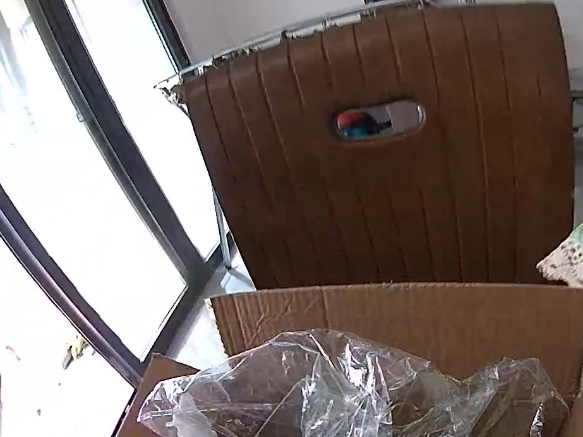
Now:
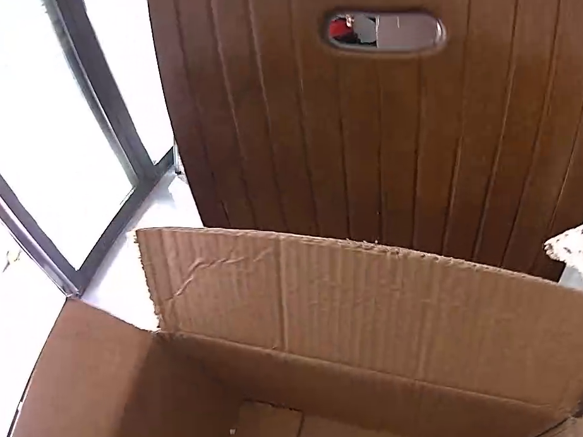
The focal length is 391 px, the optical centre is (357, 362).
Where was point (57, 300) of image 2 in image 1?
[125, 390]
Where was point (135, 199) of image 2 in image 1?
[190, 296]
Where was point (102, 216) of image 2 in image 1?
[161, 311]
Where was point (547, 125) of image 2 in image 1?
[519, 168]
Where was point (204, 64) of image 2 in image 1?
[245, 166]
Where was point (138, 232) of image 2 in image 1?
[212, 300]
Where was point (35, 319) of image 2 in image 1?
[103, 407]
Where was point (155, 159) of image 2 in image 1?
[205, 256]
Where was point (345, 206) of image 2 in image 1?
[376, 270]
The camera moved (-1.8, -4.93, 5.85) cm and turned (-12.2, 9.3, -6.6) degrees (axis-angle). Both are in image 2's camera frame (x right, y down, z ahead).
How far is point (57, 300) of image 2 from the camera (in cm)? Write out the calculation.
Same point in image 1: (125, 390)
Lens distortion: too large to triangulate
Depth by eye ≈ 113.4 cm
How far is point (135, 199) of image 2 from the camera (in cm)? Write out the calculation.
Same point in image 1: (190, 296)
Lens distortion: too large to triangulate
Depth by eye ≈ 135.8 cm
